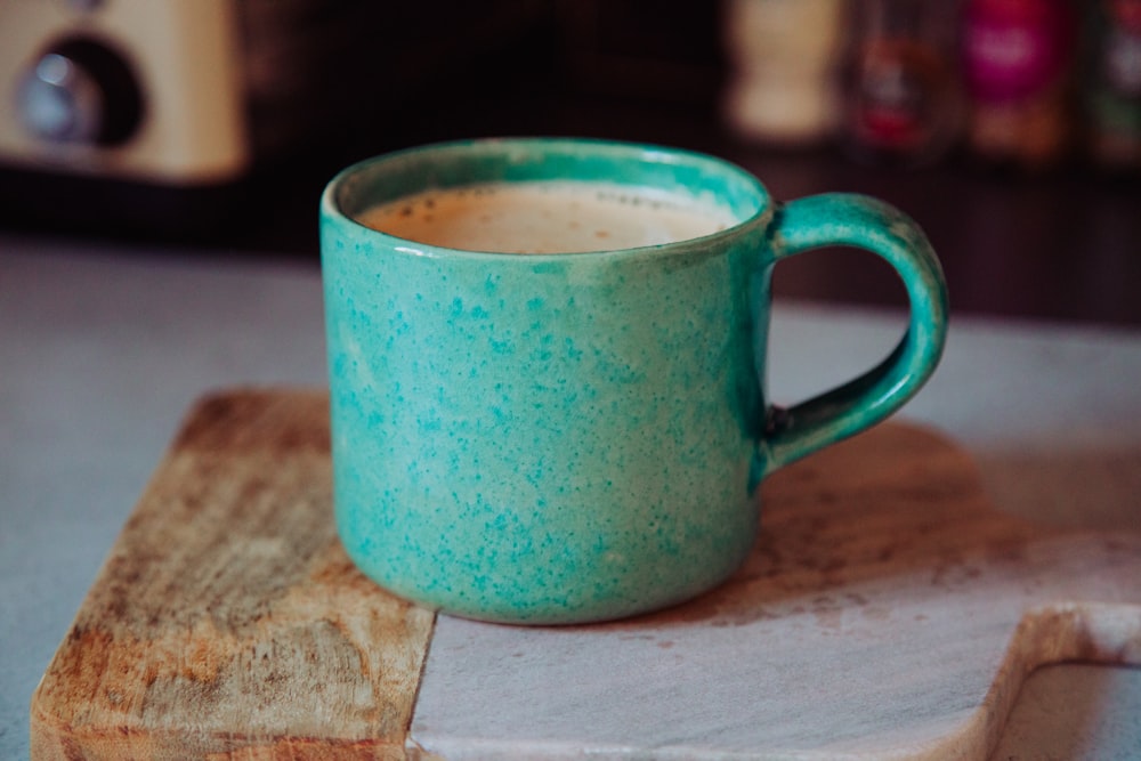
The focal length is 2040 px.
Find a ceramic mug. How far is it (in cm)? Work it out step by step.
Position in the image: (581, 385)
Edges: (334, 448), (941, 293)
Span in pixels = sqrt((941 - 334)**2 + (448 - 293)**2) = 626 px
Actual span ~ 12.2 cm
Distance from the camera = focal length * actual span / span in pixels = 2040 * 12.2 / 626 = 39.8 cm
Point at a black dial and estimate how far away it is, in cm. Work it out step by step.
Position in the image: (81, 95)
Edges: (19, 87), (143, 103)
Span in pixels = sqrt((143 - 19)**2 + (103 - 87)**2) = 125 px
Actual span ~ 3.6 cm
Distance from the camera = focal length * actual span / span in pixels = 2040 * 3.6 / 125 = 58.8 cm
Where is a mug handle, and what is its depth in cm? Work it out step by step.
Position in the image: (905, 355)
Edges: (834, 442), (882, 202)
Span in pixels = sqrt((882 - 834)**2 + (442 - 202)**2) = 245 px
Actual span ~ 4.8 cm
Distance from the camera = focal length * actual span / span in pixels = 2040 * 4.8 / 245 = 40.0 cm
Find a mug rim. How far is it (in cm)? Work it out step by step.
Position in the image: (536, 144)
Edges: (324, 192), (769, 195)
Span in pixels = sqrt((769 - 324)**2 + (195 - 192)**2) = 445 px
Actual span ~ 9.1 cm
Distance from the camera = focal length * actual span / span in pixels = 2040 * 9.1 / 445 = 41.7 cm
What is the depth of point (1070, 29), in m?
0.715
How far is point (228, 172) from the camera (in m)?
0.624
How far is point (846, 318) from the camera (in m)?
0.610
